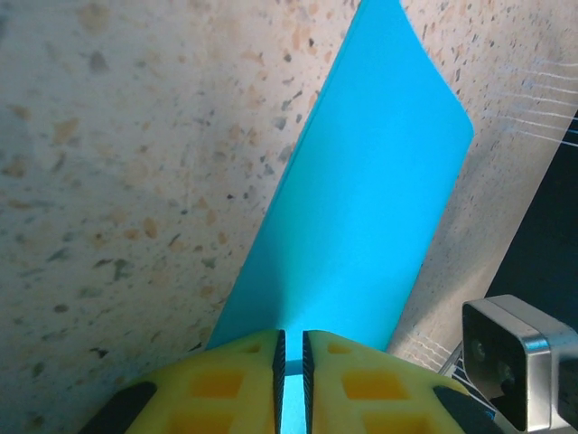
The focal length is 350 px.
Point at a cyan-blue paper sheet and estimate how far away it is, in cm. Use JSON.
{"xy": [336, 257], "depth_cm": 10.3}
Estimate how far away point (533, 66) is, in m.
0.19
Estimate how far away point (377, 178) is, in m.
0.10
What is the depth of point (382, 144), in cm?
9.7
